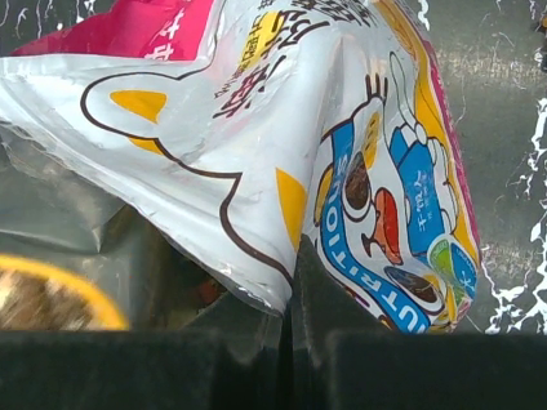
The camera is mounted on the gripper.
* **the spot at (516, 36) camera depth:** 36.8 centimetres
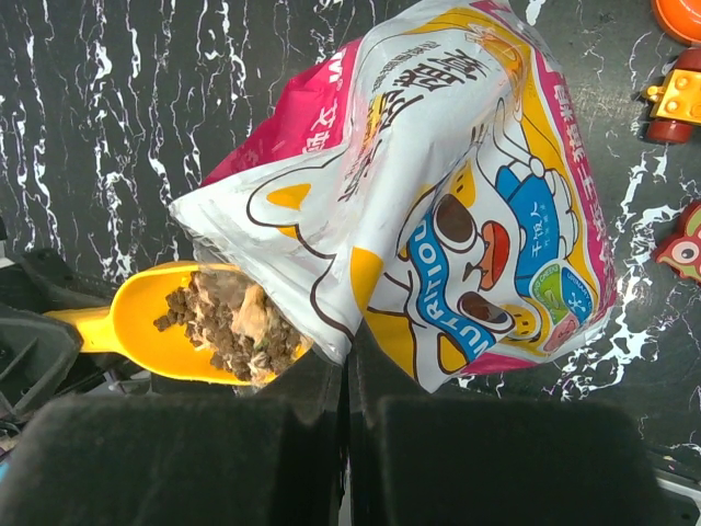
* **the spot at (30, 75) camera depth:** 56.3 centimetres
